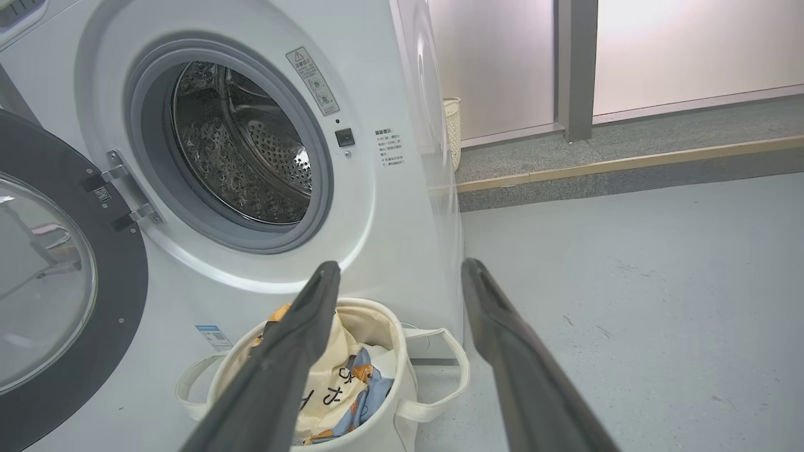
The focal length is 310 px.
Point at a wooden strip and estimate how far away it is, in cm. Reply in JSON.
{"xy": [628, 164], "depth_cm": 96.7}
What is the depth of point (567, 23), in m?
1.027
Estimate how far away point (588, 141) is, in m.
1.146
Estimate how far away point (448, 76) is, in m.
1.259
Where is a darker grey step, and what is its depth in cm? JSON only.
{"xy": [628, 137], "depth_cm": 108.7}
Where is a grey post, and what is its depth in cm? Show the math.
Location: (574, 62)
Edges: (555, 71), (595, 71)
Apparent size = 595 − 555 = 40 px
True size ≈ 14.8 cm
Depth = focal length × true size ÷ apparent size = 310 × 14.8 ÷ 40 = 114.7 cm
